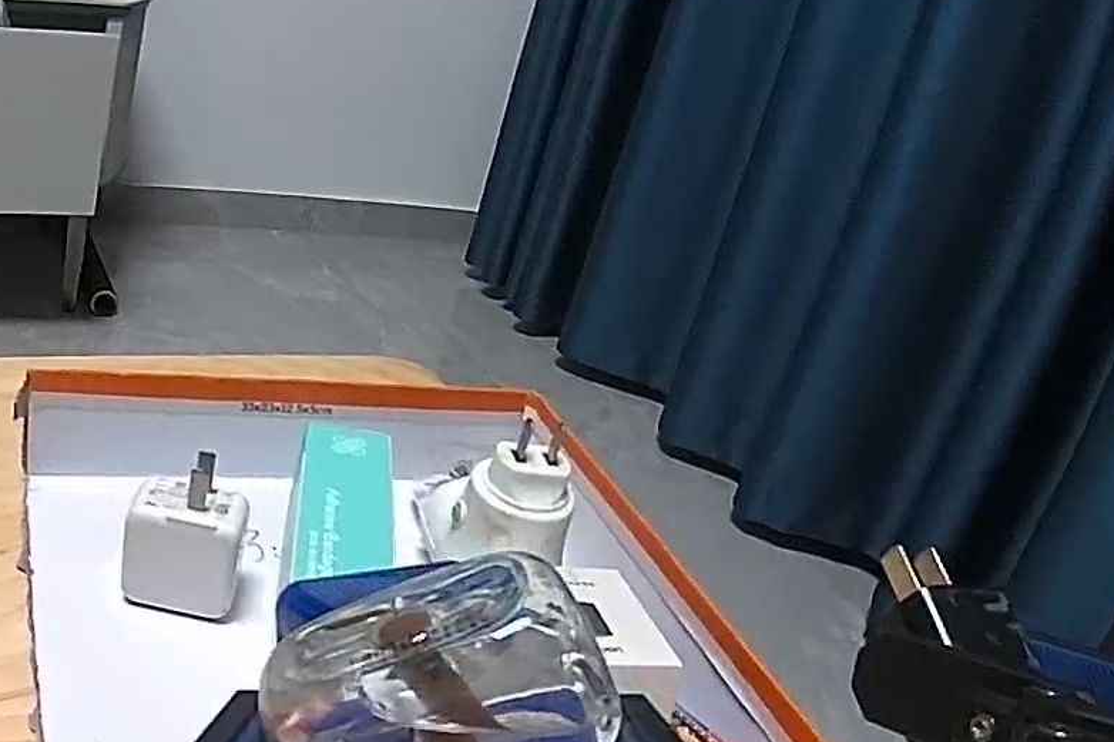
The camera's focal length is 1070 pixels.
**In the camera's view, which way would the white cube charger need to slide to line up with the white round plug adapter: left or right?**
right

**Is the white cube charger's pixel x-coordinate greater than half the image width?**
no

**If one arm comes in from the left edge of the photo and another from the right, which arm is farther from the teal box at x=344, y=506, left or right?**
right

**In a selfie-style mirrored version of this photo, is the teal box at x=344, y=506 on the left side?**
no

